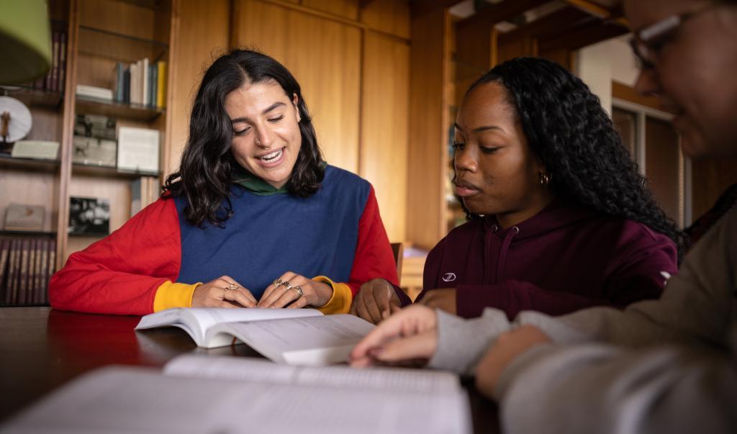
Would the gray sweatshirt sleeve at (466, 340) be more than 1.4 m from the camera in this shot? (yes/no)
no

How far off is the yellow cuff at (174, 296) from whoever took this picture? A rough figure will do. Reply in plain English.
The yellow cuff at (174, 296) sits 1.4 m from the camera.

Between the gray sweatshirt sleeve at (466, 340) and the yellow cuff at (174, 296), what's the distance? A rough figure will do. Reply in plain English.
In the real scene, the gray sweatshirt sleeve at (466, 340) and the yellow cuff at (174, 296) are separated by 0.7 m, point to point.

Depth estimate for the open textbook at (268, 332), please. A rough figure will do. Reply in plain English.
The camera depth at the open textbook at (268, 332) is 1.0 m.

Kindly provide the distance between the open textbook at (268, 332) and the red sleeve at (122, 265). A rough figure will do. Reply in plain English.
Going straight from the open textbook at (268, 332) to the red sleeve at (122, 265) covers 0.7 m.

How far away does the book page at (314, 374) sit from the point where this was shot? A rough figure will do. Reply in plain English.
Measured from the camera, the book page at (314, 374) is 0.8 m away.

